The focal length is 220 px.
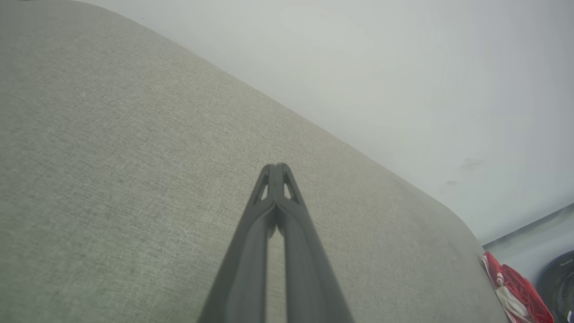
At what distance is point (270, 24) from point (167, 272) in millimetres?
575

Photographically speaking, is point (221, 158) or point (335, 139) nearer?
point (221, 158)

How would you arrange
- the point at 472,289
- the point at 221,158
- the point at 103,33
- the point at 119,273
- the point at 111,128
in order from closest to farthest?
the point at 119,273, the point at 111,128, the point at 221,158, the point at 103,33, the point at 472,289

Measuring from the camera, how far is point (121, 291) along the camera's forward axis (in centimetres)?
13.7

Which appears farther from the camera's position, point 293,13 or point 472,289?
point 293,13

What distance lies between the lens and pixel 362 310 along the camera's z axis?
0.731 ft

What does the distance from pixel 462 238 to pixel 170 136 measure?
2.110ft

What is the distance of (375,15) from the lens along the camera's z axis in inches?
20.67

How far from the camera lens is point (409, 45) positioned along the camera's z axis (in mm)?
557

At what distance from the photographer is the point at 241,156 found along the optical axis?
273mm

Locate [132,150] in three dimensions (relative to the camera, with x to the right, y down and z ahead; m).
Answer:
(-0.142, -0.003, 0.201)

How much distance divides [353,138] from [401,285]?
1.676ft

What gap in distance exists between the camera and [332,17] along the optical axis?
1.748 ft

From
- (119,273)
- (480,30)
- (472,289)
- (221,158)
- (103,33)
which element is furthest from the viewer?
(480,30)

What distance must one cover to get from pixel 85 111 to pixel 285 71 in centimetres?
49.4

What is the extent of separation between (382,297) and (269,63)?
57.4cm

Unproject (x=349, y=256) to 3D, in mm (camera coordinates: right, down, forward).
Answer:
(75, 121, 257)

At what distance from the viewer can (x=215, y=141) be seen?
0.877 ft

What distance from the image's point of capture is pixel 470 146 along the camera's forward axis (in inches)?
28.31

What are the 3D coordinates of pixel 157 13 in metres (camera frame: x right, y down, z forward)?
(-0.335, -0.368, 0.557)

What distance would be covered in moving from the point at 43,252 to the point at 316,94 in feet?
2.04

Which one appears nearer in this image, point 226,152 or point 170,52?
point 226,152

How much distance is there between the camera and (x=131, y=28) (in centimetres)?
36.4
